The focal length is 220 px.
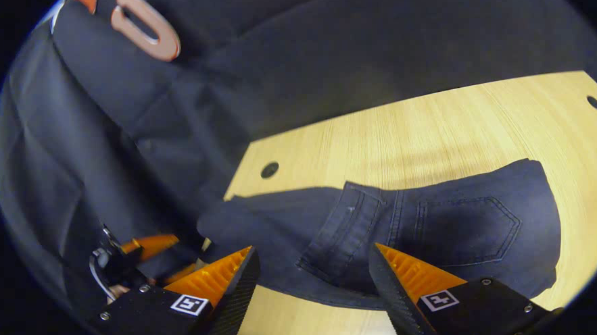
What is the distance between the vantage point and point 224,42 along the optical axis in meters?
0.34

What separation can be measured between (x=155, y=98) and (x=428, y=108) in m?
0.64

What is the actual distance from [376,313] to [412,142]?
1.038 feet

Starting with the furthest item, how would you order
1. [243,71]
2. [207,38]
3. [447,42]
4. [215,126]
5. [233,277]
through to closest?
1. [215,126]
2. [243,71]
3. [207,38]
4. [447,42]
5. [233,277]

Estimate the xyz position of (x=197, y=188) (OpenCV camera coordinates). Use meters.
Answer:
(-0.309, 0.073, 0.607)

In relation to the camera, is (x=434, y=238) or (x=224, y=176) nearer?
(x=434, y=238)

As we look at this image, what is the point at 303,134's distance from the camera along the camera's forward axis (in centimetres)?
52.8

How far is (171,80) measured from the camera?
42.1cm

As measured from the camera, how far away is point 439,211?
0.674 feet

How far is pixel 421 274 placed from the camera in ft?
0.30

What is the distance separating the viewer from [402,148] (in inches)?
13.84

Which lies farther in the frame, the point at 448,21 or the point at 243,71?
the point at 243,71

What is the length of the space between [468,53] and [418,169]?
0.994 ft

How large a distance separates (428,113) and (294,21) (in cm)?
32.5

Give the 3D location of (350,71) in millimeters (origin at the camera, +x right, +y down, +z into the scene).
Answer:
(101, -215, 378)

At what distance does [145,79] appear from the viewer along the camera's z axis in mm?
399

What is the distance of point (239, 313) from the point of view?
8.8 cm

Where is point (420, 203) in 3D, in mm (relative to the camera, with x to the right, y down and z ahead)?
(145, 51, 227)

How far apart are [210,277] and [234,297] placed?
0.02 meters

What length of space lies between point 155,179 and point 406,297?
26.55 inches

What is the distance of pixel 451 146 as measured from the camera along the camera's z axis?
0.968ft

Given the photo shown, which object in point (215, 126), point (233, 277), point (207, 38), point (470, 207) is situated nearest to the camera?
point (233, 277)
